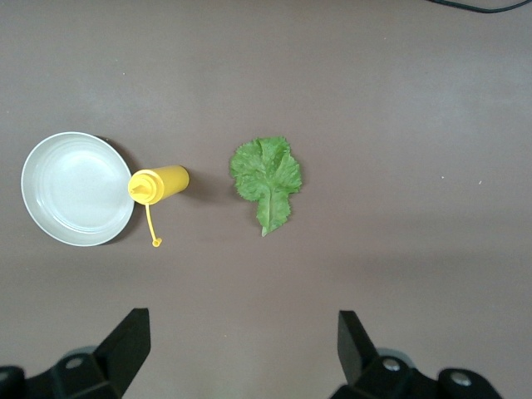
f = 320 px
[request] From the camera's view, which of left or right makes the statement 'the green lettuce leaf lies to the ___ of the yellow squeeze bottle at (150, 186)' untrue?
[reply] left
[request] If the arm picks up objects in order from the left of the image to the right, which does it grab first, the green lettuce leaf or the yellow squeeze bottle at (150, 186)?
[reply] the yellow squeeze bottle
